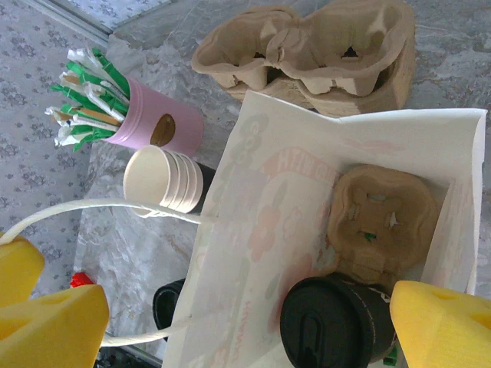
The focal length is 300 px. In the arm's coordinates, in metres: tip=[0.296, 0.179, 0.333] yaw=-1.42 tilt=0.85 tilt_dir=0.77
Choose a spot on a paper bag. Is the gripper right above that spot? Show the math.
Paper bag: at (235, 251)
Where the gripper would land: (384, 263)
Offset right in the picture ≈ -0.064 m
Offset up in the picture ≈ 0.014 m
Picture right, in the arm's axes = (cos(yaw), sin(yaw)) = (cos(-1.42), sin(-1.42)) = (0.150, -0.989)
Picture up, in the arm's axes = (-sin(yaw), cos(yaw)) = (0.989, 0.150)
Move = offset right * picture right + offset up * picture up = -0.064 * (0.150, -0.989) + 0.014 * (0.989, 0.150) = (0.004, 0.065) m
New position = tip + move = (0.296, 0.179) + (0.004, 0.065) = (0.300, 0.244) m
Length of the move = sqrt(0.004^2 + 0.065^2) = 0.065 m
Lined up (within 0.02 m)? 0.065 >= 0.02, so no
